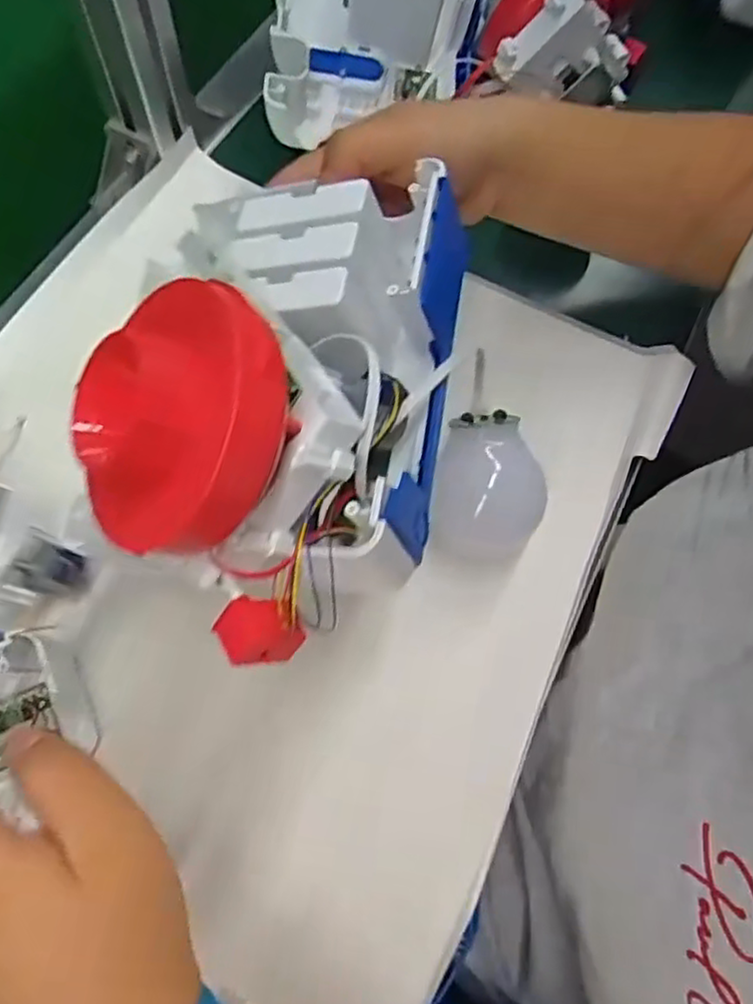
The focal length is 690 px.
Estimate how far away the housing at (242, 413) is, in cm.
25.2
